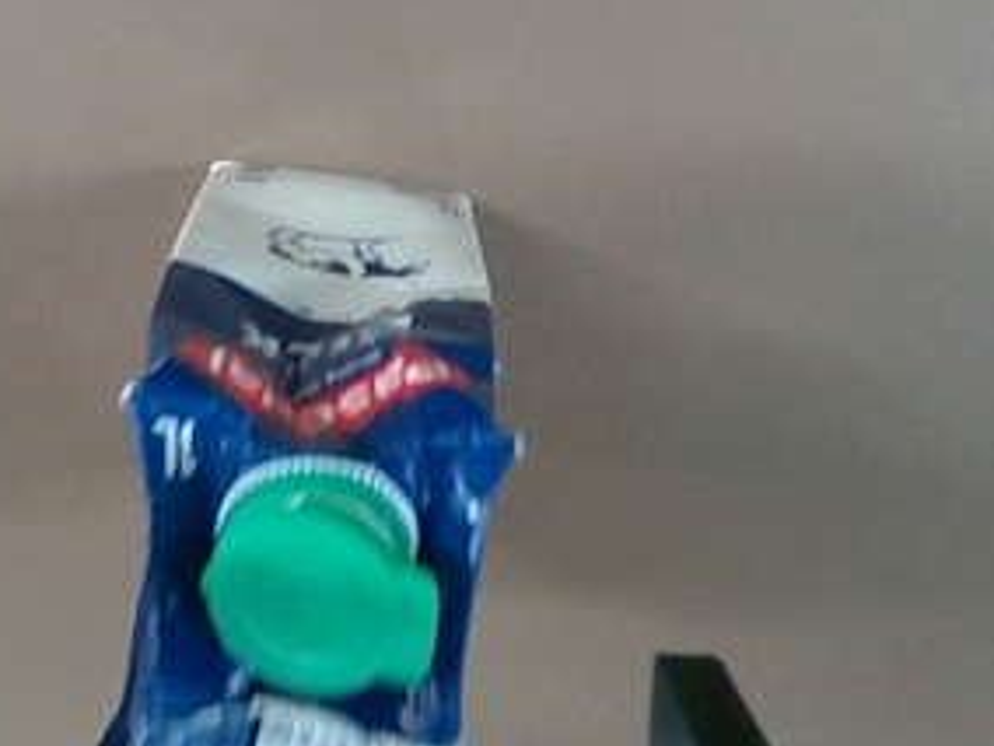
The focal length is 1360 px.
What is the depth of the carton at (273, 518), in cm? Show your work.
Real size ≈ 5.6 cm
Edges: (150, 504), (480, 543)
Apparent size = √((480 - 150)² + (543 - 504)²) = 332 px
Depth = focal length · real size / apparent size = 1360 · 5.6 / 332 = 22.9 cm
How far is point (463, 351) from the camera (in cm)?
26.4
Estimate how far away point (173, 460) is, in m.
0.227
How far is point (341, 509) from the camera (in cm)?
21.4
